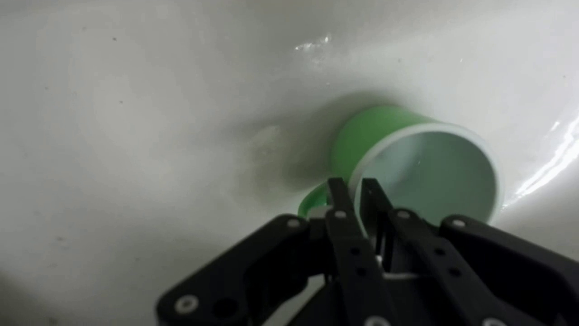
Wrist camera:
Which is the far one, the point at 387,275 or the mug at 371,131?
Answer:
mug at 371,131
Which is the far one, the point at 161,162 or the point at 280,221?
Answer:
point at 161,162
Which is the far one, the point at 542,251 or the point at 156,127?
Answer:
point at 156,127
Which is the far one, the point at 133,159 or the point at 398,242?
Answer:
point at 133,159
What distance separates the point at 542,251 from the mug at 371,131? Use meters.
Answer:
0.091
How far would I have to move to get from the point at 133,159 to the point at 161,162 in a straight line? Use meters.
Answer:
0.015
